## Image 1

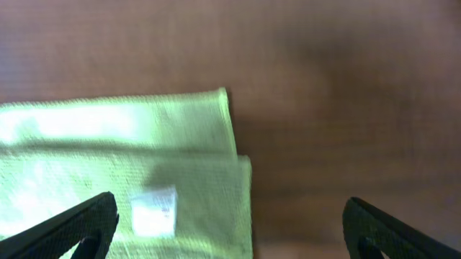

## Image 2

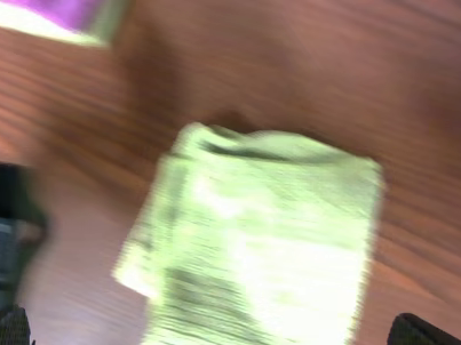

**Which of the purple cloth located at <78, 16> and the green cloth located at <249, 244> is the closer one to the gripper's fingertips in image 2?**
The green cloth.

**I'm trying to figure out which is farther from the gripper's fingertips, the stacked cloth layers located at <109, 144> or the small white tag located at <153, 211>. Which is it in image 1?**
The stacked cloth layers.

